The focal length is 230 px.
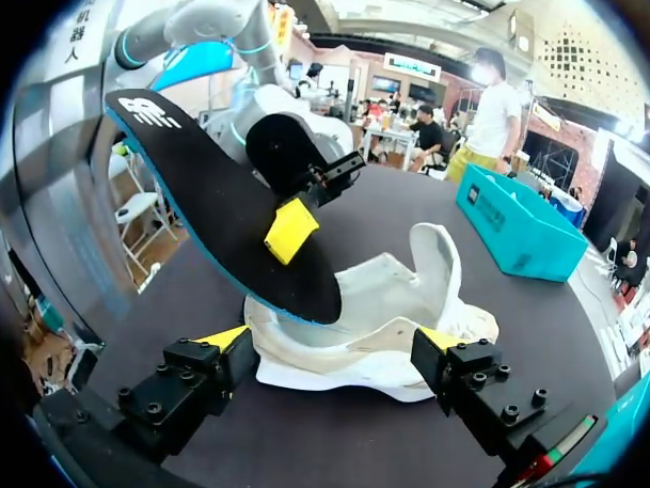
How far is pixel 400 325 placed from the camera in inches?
5.49

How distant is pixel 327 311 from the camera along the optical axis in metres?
0.162

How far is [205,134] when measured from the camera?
129mm

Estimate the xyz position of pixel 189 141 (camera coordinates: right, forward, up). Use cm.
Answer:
(-8.6, 11.3, 6.5)

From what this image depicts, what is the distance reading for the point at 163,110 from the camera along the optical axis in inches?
4.18

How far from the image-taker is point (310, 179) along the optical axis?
195 mm

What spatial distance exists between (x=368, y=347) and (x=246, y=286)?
9.5 cm

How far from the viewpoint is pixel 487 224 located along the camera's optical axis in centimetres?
45.1

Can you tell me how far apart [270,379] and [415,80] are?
22.039 ft

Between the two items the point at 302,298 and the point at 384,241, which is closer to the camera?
the point at 302,298

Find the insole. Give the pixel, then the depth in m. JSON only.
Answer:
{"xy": [224, 205], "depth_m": 0.119}

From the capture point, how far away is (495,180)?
56.6 centimetres

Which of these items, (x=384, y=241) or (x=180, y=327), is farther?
(x=384, y=241)

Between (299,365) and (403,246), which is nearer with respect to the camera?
(299,365)

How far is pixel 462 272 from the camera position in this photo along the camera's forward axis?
362 millimetres

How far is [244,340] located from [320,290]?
0.081 m

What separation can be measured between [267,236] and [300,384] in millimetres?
151

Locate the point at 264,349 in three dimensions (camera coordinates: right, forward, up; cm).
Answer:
(-5.3, 17.3, -9.0)

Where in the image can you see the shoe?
(373, 323)
